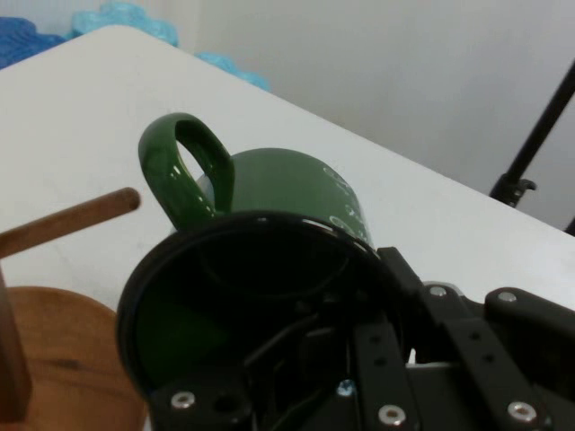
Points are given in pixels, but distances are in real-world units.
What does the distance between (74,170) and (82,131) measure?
0.173 ft

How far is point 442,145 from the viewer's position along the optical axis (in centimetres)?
102.2

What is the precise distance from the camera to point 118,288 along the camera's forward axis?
1.203 ft

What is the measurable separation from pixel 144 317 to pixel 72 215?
59mm

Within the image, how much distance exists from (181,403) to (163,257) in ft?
0.155

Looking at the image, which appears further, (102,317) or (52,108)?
(52,108)

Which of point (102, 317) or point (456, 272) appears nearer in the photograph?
point (102, 317)

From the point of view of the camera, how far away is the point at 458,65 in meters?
0.916

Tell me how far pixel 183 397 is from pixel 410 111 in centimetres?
95.5

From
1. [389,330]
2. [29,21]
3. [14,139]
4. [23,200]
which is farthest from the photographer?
[29,21]

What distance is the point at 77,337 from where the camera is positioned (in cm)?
32.7

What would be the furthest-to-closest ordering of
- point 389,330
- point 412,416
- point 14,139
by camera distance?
point 14,139 > point 389,330 > point 412,416

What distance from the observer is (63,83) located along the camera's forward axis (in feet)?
1.706

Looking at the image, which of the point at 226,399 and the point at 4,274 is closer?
the point at 226,399

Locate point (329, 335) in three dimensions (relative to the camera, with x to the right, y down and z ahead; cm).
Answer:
(1.1, 3.1, 14.1)

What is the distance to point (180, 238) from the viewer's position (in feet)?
0.470

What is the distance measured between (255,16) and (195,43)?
0.489 feet

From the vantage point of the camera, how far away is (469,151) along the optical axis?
1008 millimetres

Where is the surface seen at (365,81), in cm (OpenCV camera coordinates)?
(14.2, -24.6, 100.1)

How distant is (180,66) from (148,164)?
1.534ft

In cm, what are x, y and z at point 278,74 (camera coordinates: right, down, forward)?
(-2.0, -27.7, 106.8)

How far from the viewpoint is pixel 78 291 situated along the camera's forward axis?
35.9cm

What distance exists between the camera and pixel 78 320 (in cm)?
33.5
